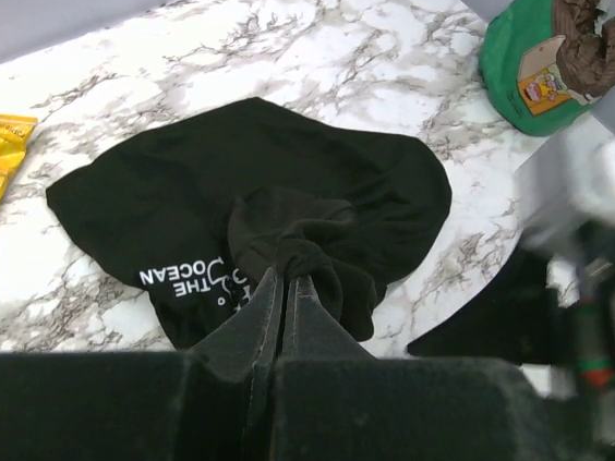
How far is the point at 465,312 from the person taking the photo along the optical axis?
0.755 ft

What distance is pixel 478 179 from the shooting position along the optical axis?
533 millimetres

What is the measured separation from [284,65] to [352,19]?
14.7 cm

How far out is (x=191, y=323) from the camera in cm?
39.0

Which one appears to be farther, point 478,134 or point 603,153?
point 478,134

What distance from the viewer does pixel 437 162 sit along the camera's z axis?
1.597 ft

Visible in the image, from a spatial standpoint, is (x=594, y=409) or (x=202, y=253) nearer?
(x=594, y=409)

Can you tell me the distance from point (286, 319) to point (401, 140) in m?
0.432

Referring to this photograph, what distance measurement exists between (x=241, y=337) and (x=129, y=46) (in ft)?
1.810

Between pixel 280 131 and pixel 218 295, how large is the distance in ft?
0.696

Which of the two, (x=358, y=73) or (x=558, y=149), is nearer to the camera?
(x=558, y=149)

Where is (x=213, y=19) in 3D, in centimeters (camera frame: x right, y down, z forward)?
(-12.8, -28.6, 57.2)

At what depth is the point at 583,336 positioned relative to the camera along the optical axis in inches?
6.29

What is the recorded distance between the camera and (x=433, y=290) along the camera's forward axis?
460mm

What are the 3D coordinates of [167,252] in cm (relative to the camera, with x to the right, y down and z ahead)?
(-13.0, 2.0, 39.7)

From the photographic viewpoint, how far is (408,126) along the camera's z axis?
0.549 m

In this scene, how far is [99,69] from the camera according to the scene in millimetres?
509

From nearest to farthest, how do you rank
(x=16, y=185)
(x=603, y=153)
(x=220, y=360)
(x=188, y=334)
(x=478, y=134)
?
(x=220, y=360), (x=603, y=153), (x=188, y=334), (x=16, y=185), (x=478, y=134)

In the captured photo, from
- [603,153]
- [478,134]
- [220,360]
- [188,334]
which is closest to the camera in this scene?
[220,360]

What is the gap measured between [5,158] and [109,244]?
141 mm

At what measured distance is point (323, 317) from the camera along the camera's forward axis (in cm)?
10.0

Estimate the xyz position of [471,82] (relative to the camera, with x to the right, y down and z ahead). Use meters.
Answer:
(0.234, -0.211, 0.603)

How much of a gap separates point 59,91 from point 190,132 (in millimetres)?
161
